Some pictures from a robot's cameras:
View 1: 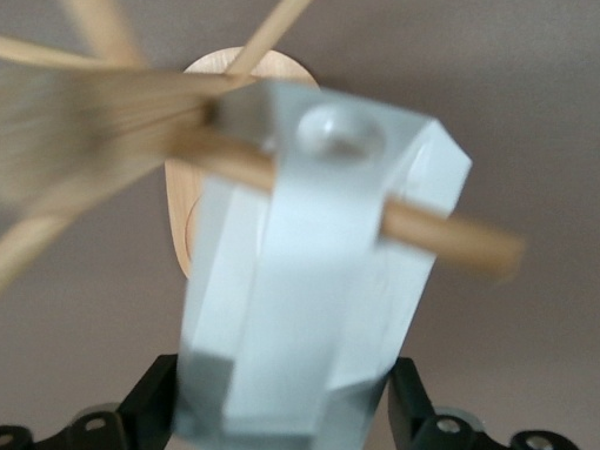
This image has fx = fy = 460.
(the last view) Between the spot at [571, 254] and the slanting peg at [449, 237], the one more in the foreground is the slanting peg at [449, 237].
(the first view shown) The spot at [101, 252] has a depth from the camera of 392 millimeters.
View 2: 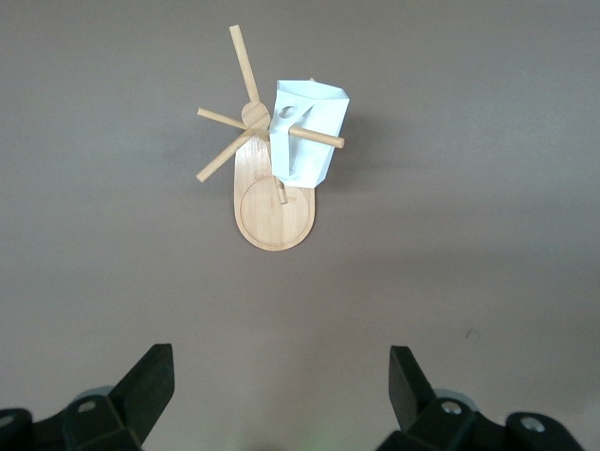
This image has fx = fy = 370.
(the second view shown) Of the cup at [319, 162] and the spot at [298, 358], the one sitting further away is the spot at [298, 358].
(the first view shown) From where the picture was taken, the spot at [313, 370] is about 113 millimeters away.
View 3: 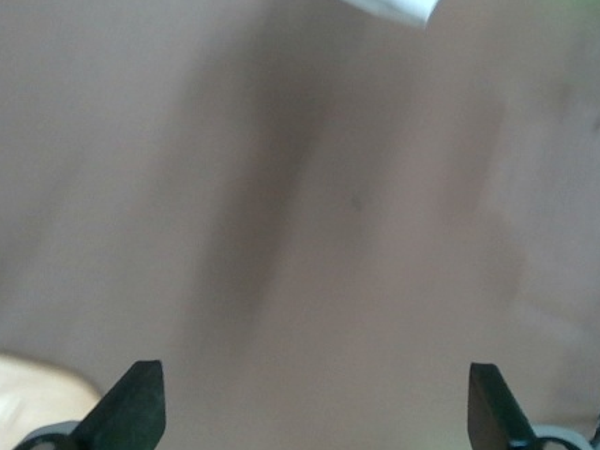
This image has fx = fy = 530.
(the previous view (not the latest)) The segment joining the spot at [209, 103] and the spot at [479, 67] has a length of 457 millimeters.
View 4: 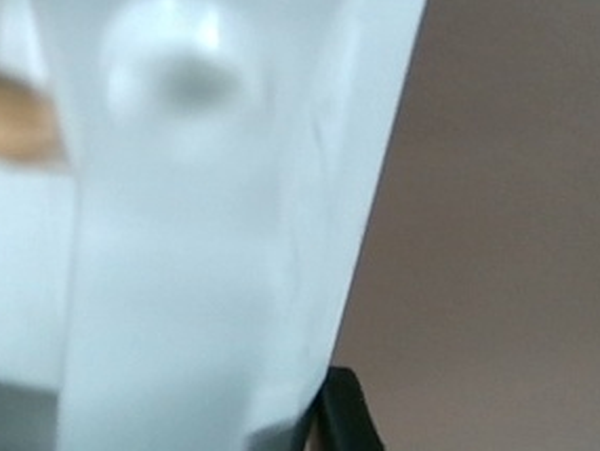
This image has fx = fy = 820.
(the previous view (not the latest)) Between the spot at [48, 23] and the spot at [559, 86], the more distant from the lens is the spot at [559, 86].
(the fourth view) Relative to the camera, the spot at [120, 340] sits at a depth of 125 millimeters.
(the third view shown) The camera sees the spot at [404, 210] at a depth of 684 millimeters.
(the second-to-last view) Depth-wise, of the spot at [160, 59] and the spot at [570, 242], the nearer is the spot at [160, 59].
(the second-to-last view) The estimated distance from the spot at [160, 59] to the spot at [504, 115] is 476 millimeters.
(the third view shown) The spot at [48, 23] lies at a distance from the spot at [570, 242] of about 744 millimeters.
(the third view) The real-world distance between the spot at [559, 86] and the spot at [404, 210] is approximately 346 millimeters.
